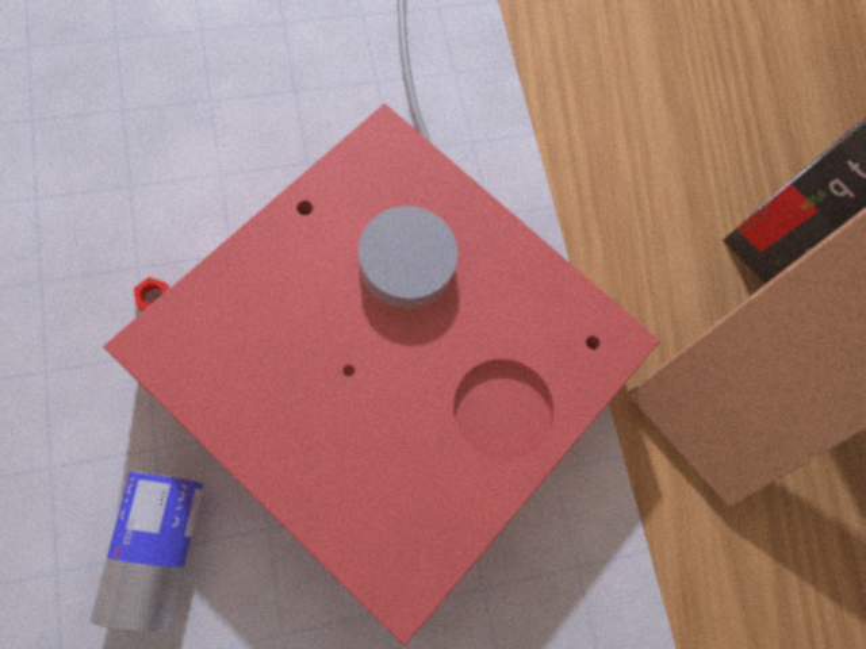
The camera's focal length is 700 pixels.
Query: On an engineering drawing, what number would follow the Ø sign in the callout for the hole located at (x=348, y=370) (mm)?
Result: Roughly 4 mm
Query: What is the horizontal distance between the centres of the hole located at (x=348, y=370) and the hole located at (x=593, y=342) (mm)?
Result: Roughly 89 mm
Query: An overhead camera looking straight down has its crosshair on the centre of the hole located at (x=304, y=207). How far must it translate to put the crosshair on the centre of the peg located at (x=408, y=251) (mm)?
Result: Roughly 43 mm
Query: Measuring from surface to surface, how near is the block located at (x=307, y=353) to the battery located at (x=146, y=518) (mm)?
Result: Roughly 11 mm
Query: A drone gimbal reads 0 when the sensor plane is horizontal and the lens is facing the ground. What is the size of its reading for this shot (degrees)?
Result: Roughly 18 deg
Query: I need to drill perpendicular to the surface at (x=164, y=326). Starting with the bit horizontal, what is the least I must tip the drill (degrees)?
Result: Roughly 90 deg
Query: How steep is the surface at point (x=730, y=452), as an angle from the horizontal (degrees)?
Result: Roughly 49 deg
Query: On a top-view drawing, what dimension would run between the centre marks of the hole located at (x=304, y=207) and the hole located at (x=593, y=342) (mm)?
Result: Roughly 117 mm
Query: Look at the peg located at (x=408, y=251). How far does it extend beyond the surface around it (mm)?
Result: Roughly 11 mm
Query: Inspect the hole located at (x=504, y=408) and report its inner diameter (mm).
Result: Roughly 36 mm
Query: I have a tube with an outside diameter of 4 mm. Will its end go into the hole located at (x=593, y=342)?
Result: Yes
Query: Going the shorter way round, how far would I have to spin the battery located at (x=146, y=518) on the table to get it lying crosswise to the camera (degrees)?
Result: Roughly 82 deg
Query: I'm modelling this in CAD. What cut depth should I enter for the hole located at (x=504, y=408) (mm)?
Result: Roughly 5 mm
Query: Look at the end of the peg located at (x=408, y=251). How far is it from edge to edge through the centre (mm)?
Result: Roughly 35 mm
